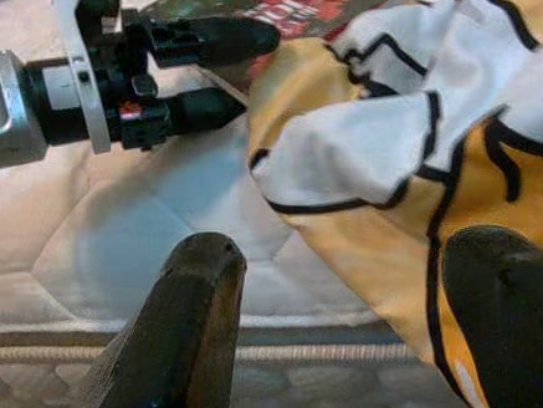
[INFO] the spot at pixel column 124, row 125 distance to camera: 28.9 centimetres
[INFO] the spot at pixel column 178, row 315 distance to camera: 6.9 centimetres
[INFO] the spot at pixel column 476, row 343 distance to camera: 8.9 centimetres
